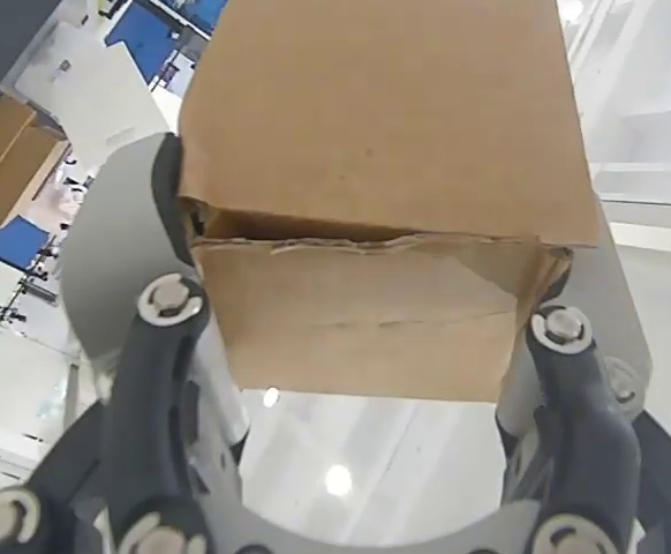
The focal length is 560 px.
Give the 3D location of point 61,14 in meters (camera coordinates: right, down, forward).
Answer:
(-0.559, -0.527, 1.066)

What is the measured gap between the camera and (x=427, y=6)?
0.114m

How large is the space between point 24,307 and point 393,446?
16.145 ft

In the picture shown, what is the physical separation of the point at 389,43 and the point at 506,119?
30mm

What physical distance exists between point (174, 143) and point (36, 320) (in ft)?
27.213

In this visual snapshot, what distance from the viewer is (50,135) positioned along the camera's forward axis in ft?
3.734

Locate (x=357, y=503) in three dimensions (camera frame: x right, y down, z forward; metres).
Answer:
(0.256, 2.469, 6.448)

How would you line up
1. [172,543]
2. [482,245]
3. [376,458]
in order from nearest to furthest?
[172,543], [482,245], [376,458]

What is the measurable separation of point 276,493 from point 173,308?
24.403 ft

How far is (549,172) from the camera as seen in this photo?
0.314 ft

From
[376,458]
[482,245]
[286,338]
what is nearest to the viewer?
[482,245]

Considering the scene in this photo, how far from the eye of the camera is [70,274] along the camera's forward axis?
0.297ft

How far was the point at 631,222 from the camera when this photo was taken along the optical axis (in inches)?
224.29

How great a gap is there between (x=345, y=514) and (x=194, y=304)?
271.00 inches

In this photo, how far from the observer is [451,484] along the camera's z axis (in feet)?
20.448

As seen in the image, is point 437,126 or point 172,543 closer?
point 172,543

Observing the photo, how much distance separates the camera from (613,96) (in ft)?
21.499

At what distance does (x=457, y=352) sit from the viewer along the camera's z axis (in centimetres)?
12.2

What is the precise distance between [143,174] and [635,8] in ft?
26.184

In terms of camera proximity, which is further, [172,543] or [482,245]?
[482,245]

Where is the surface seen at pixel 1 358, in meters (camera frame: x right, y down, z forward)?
(-4.152, 1.001, 7.188)

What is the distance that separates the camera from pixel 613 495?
0.071m
